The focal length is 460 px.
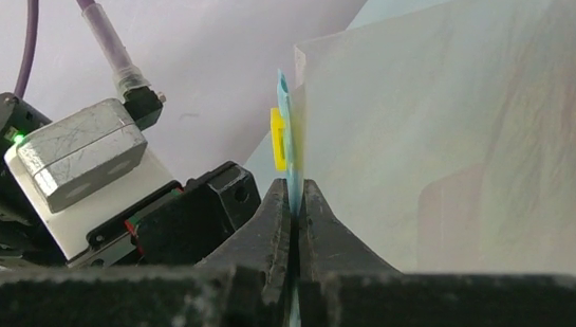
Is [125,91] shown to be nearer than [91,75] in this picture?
Yes

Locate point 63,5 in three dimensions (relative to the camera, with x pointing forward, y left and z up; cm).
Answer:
(65.5, 32.7, 23.0)

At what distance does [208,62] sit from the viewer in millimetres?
772

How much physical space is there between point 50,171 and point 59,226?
37mm

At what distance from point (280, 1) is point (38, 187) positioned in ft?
2.224

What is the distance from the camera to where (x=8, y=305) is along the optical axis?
3.5 cm

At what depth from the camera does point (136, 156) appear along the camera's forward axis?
0.640ft

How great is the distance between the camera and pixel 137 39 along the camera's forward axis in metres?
0.713

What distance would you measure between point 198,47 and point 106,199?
0.588 metres

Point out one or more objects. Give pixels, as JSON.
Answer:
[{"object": "strip", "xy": [286, 135]}]

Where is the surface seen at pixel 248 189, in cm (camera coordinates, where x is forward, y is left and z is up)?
(23.1, 2.0, -1.3)

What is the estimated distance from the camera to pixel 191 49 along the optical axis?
2.469 feet

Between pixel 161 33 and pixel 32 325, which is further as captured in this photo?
pixel 161 33

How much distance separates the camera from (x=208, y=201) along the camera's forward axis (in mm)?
230

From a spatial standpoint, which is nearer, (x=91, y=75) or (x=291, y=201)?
(x=291, y=201)

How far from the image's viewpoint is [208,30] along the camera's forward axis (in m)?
0.752

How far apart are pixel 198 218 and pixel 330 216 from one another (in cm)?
13.1

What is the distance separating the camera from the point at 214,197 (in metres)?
0.226
